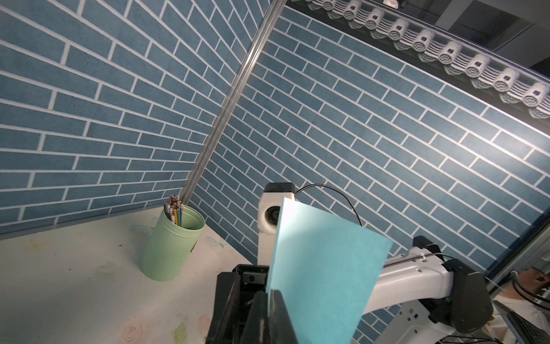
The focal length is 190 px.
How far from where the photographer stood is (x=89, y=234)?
0.484 meters

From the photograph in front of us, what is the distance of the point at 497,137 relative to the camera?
542 millimetres

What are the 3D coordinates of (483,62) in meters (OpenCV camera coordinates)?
(0.578, -0.309, 0.520)

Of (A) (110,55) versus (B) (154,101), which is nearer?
(A) (110,55)

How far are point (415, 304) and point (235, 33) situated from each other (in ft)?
2.647

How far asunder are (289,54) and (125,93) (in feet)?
1.753

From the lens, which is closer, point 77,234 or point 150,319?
point 150,319

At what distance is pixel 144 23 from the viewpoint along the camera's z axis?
40.5cm

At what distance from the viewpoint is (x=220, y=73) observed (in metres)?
0.661

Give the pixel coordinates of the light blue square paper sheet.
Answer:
(327,268)

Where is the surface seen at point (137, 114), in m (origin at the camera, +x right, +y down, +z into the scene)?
(-0.339, -0.168, 0.497)

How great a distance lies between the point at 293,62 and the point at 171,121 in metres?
0.462

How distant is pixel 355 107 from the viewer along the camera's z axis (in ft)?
2.104

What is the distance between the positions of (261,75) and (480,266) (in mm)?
920

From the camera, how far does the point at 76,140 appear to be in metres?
0.417

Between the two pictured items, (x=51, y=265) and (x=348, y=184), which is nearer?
(x=51, y=265)

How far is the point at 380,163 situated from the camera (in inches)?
24.90

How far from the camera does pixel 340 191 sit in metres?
0.675
